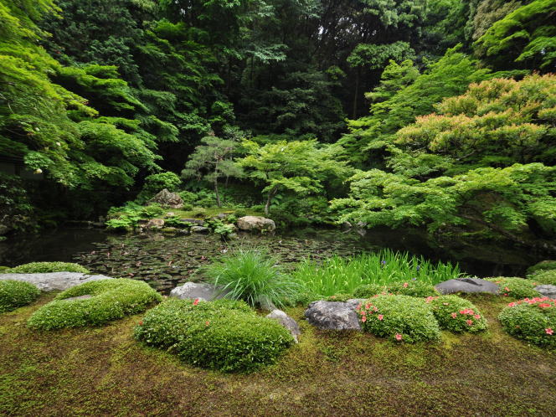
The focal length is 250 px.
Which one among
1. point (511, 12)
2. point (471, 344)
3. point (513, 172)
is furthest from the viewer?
point (511, 12)

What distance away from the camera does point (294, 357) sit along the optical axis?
1.92 meters

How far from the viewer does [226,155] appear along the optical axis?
14.4 meters

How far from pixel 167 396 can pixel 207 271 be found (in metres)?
1.90

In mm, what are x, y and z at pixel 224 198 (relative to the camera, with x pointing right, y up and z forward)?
(-3297, 602, 15694)

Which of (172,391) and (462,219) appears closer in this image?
(172,391)

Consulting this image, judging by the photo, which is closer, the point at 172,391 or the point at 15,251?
the point at 172,391

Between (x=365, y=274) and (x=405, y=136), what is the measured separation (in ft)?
12.7

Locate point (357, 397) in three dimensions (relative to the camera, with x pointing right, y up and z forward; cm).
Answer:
(50, -119, 153)

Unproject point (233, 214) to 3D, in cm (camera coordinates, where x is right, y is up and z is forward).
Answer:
(-210, -30, 1190)

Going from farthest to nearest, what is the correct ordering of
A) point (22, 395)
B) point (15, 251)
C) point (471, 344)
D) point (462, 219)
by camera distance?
point (15, 251) > point (462, 219) > point (471, 344) > point (22, 395)

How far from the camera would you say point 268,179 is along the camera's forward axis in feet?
38.5

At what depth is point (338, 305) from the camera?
257 centimetres

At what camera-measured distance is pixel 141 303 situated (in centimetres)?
261

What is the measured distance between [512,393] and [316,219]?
11222 millimetres

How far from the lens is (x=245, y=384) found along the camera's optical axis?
5.34 feet

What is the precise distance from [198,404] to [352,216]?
5.22m

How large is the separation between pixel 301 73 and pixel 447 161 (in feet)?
48.0

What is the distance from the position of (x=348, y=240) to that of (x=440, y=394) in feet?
26.2

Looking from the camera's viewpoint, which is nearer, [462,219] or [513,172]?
[513,172]

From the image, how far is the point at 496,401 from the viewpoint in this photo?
1.49 metres

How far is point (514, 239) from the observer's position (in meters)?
5.59

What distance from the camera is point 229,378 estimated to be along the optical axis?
5.53 ft
